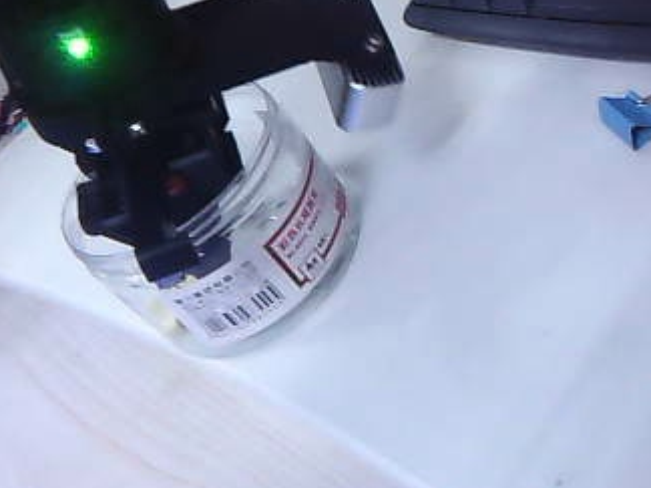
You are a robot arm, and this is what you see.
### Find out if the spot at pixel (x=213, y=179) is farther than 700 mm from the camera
no

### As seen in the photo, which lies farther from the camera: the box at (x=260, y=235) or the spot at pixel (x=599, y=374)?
the box at (x=260, y=235)

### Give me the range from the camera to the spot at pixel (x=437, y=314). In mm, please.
337 mm

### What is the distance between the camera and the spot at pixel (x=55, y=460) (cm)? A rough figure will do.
49 cm

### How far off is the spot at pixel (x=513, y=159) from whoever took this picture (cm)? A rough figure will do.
37 cm

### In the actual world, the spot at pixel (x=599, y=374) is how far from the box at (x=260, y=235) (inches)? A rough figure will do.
5 in

